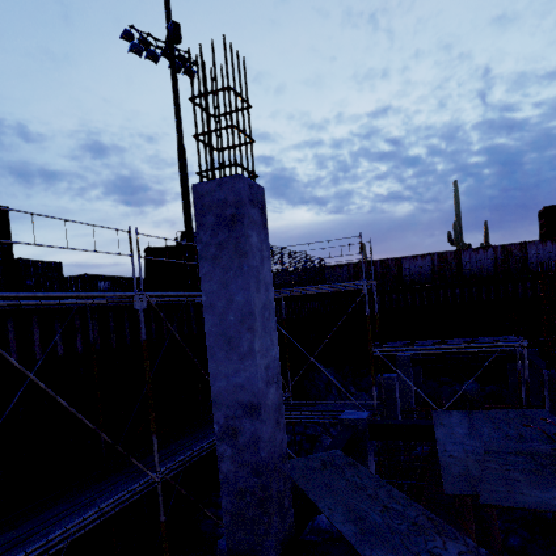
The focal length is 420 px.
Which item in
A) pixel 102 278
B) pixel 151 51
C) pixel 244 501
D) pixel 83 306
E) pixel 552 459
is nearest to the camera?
pixel 244 501

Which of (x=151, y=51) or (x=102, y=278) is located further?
(x=102, y=278)

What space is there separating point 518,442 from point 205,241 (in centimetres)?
633

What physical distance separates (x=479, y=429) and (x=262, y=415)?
5.50m

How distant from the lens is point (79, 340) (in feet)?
31.2

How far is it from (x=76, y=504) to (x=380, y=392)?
9.36m

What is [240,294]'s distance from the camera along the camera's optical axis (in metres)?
4.50

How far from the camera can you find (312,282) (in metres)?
27.7

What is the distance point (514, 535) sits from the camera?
38.1ft

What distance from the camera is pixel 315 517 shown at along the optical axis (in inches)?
439

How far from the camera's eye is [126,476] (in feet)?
29.3

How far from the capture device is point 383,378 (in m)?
13.6

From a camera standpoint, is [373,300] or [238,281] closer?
[238,281]

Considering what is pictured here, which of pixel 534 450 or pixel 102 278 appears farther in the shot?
pixel 102 278

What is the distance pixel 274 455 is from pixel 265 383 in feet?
2.74

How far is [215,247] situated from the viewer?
4.64 meters

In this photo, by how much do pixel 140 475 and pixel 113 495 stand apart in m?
0.97

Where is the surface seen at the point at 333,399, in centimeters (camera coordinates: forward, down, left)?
(2148, 647, -296)

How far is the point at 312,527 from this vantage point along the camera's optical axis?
34.4 ft

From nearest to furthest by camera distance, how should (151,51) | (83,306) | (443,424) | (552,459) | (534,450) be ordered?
(552,459)
(534,450)
(443,424)
(83,306)
(151,51)

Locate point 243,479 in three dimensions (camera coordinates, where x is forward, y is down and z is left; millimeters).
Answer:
(4415, 2224, 381)

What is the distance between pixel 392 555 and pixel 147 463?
712 centimetres

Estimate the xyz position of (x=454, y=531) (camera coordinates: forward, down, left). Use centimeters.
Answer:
(437, 288, -200)
